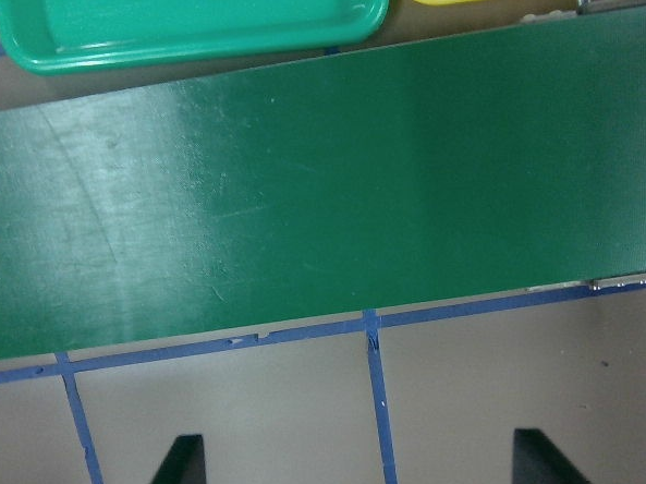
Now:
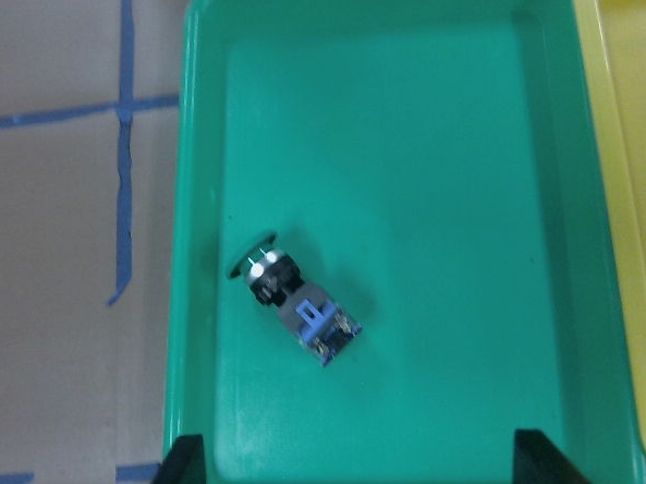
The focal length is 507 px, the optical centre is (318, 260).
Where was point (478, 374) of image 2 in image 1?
out of view
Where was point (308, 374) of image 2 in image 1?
out of view
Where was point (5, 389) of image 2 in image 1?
out of view
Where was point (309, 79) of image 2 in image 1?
out of view
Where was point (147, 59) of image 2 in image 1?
out of view
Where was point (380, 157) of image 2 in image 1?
out of view
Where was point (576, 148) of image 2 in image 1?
out of view
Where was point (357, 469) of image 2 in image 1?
[167, 24]
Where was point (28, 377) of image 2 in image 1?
out of view
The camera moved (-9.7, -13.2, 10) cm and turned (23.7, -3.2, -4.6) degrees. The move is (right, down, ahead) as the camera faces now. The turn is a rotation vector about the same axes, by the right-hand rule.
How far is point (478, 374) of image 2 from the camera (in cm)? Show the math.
Match in image 1: out of view, so can't triangulate
Depth ≈ 29.0 cm
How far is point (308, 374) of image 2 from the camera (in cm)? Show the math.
Match in image 1: out of view, so can't triangulate
Depth ≈ 29.7 cm
